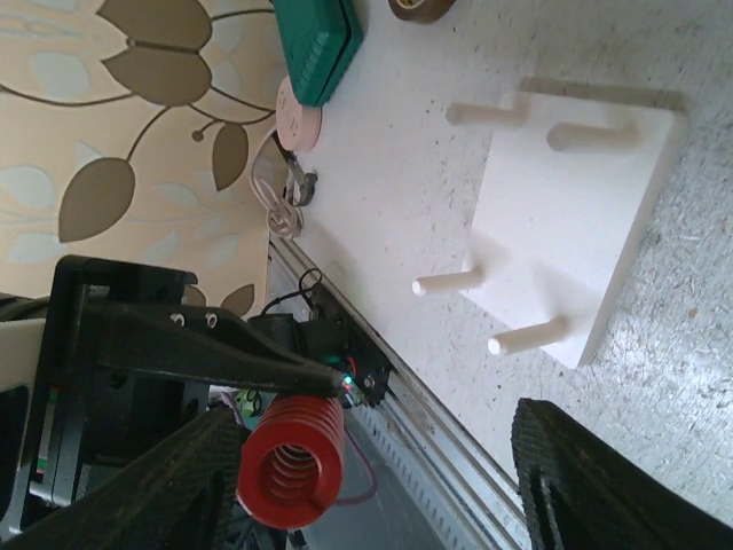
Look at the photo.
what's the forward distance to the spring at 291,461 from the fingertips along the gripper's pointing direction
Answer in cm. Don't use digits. Three centimetres
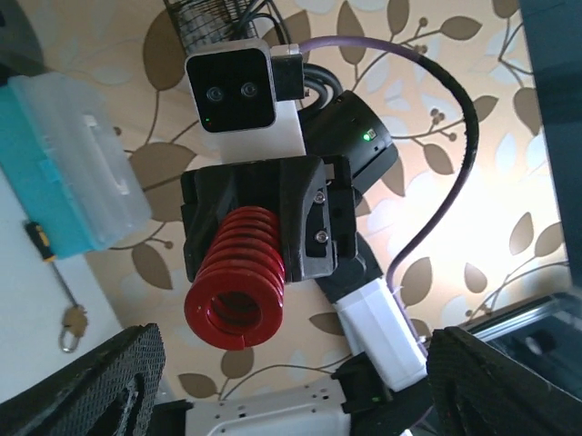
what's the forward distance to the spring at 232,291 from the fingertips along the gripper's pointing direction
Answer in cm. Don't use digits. One centimetre
